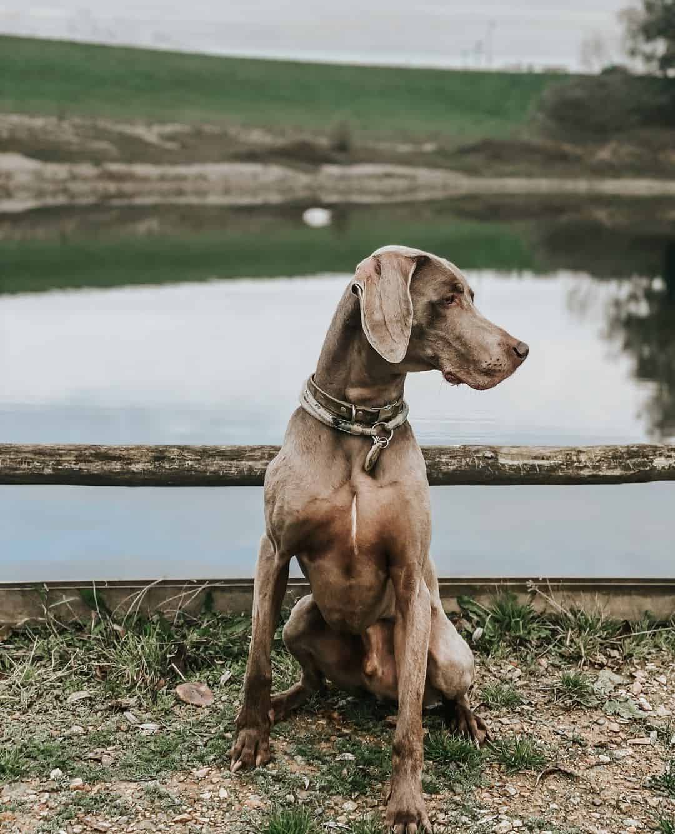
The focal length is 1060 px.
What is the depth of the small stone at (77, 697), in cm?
447.7
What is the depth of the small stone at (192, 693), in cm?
453.1
